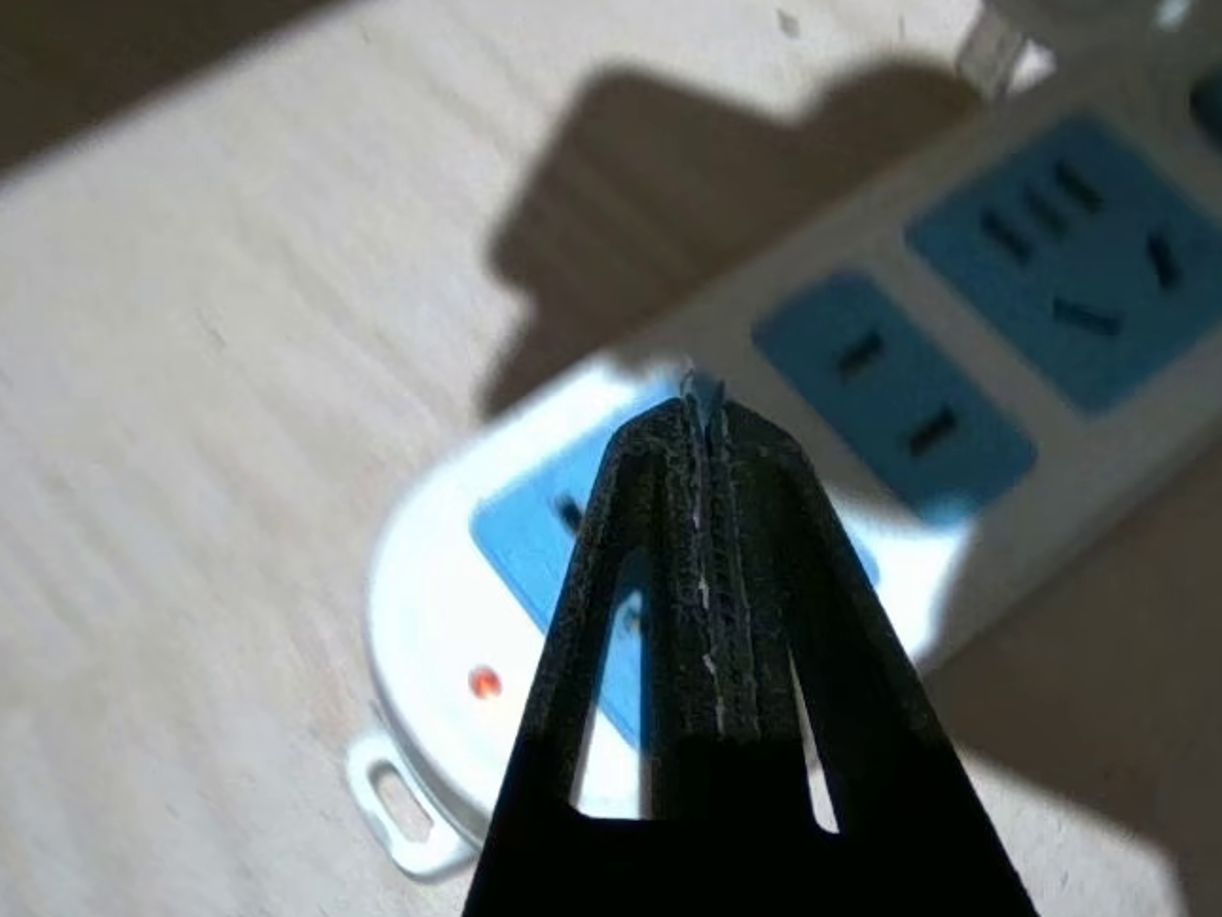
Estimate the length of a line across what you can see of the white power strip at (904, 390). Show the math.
Real size ≈ 5.6 cm
Opposite edges: (803, 229), (1028, 587)
Apparent size = √((1028 - 803)² + (587 - 229)²) = 423 px
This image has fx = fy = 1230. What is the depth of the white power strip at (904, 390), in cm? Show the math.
Depth = focal length · real size / apparent size = 1230 · 5.6 / 423 = 16.3 cm
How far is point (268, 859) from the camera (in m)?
0.161
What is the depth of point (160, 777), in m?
0.165
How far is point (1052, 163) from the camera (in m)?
0.174
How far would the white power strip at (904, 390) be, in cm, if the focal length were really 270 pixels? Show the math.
Depth = focal length · real size / apparent size = 270 · 5.6 / 423 = 3.6 cm
